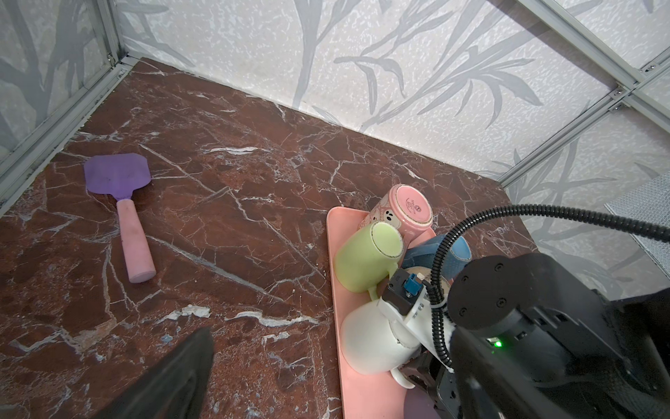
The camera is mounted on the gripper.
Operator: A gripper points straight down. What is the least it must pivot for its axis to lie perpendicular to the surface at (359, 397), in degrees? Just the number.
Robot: 1
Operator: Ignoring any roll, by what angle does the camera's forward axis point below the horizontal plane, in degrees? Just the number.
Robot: 47
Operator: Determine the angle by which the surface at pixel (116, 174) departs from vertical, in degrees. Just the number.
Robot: 73
